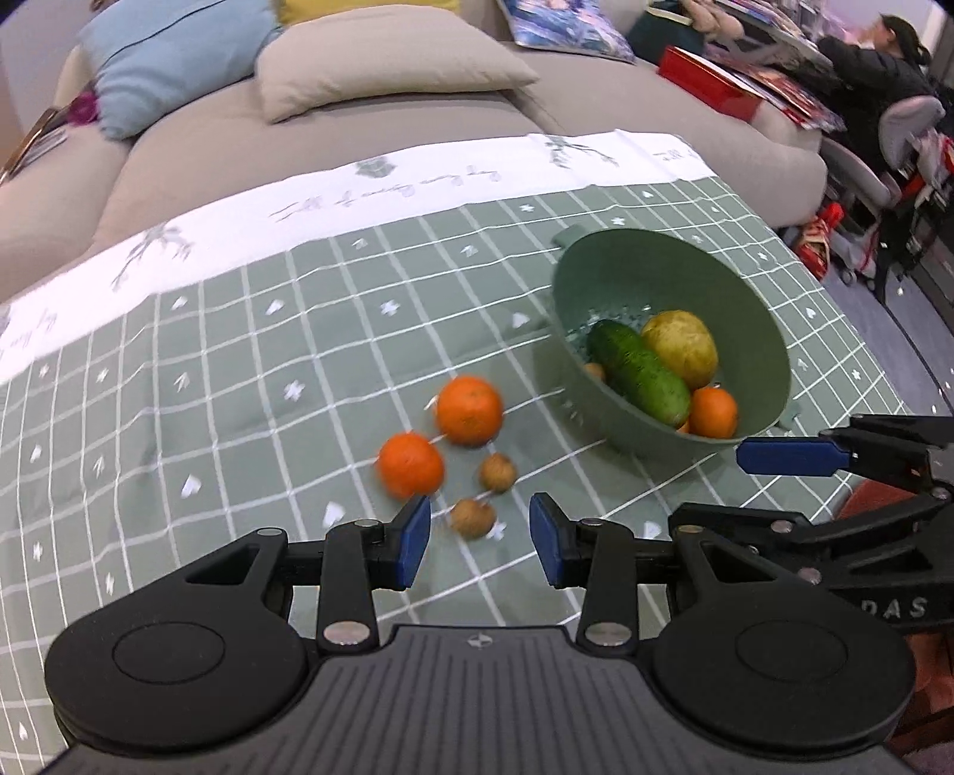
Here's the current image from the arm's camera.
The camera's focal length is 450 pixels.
estimated width of the small round tan fruit near (471, 517): 2.6 centimeters
the green strainer bowl distance to camera: 36.0 centimeters
proximity winner the red box vs the cucumber: The cucumber
the small round tan fruit near (471, 517) camera distance: 25.9 centimeters
